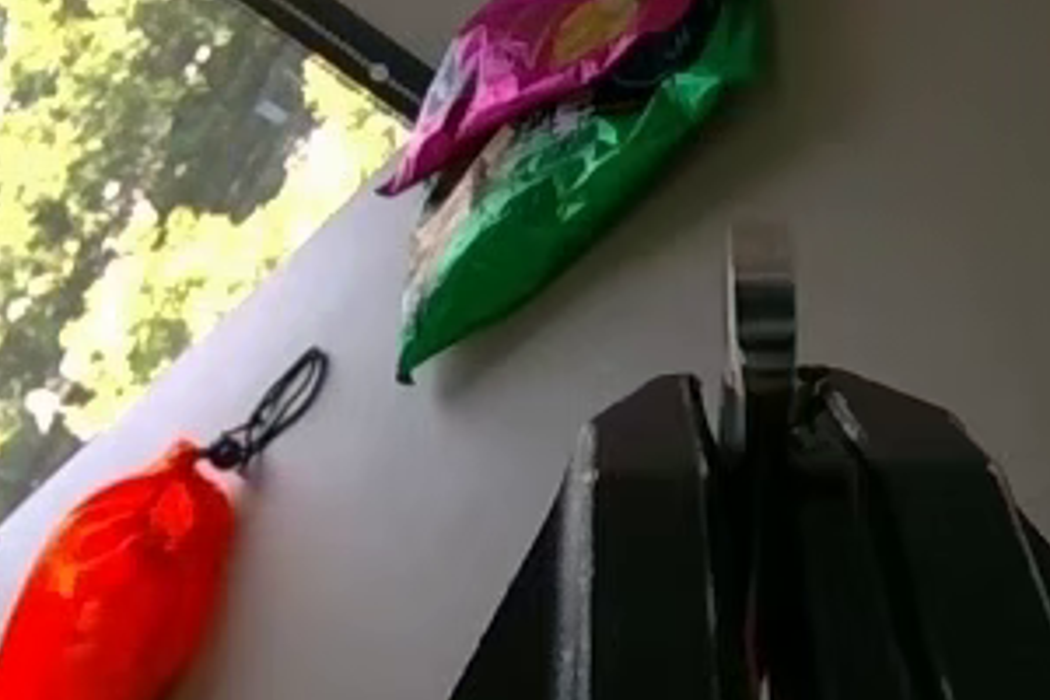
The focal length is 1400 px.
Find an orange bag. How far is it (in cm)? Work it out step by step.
Location: (110, 617)
Opposite edges: (39, 556), (193, 652)
Apparent span = √((193 - 39)² + (652 - 556)²) = 181 px
Actual span ≈ 7.9 cm
Depth = focal length · actual span / apparent span = 1400 · 7.9 / 181 = 61.1 cm
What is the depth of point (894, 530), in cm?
7.2
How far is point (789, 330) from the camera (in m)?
0.087
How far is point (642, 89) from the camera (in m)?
0.509
